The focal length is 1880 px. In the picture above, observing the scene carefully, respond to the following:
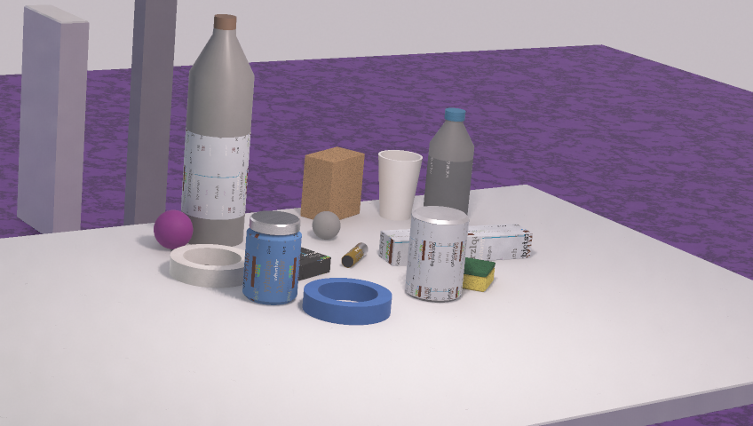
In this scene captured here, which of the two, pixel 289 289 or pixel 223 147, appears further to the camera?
pixel 223 147

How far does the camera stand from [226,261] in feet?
8.110

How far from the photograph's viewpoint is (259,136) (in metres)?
6.581

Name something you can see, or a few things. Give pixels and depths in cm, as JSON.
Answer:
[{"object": "can", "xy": [436, 254], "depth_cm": 238.7}, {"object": "ball", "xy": [173, 229], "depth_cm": 250.0}]

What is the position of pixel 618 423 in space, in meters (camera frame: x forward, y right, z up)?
(2.115, 0.273, -0.238)

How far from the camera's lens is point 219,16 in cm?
250.2

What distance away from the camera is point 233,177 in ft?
8.309

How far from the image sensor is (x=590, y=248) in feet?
8.857

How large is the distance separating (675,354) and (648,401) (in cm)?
17.5

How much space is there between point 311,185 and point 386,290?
0.389 m

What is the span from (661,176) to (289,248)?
14.250 feet

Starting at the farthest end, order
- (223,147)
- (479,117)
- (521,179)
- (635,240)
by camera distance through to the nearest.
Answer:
(479,117), (521,179), (635,240), (223,147)

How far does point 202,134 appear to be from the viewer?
2511mm

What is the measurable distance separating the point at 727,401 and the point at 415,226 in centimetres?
45.7

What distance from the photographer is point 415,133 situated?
681.7cm

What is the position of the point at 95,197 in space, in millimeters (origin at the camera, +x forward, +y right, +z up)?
(5678, -850, 47)

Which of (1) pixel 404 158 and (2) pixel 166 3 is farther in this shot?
(2) pixel 166 3

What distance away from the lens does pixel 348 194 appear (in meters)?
2.734
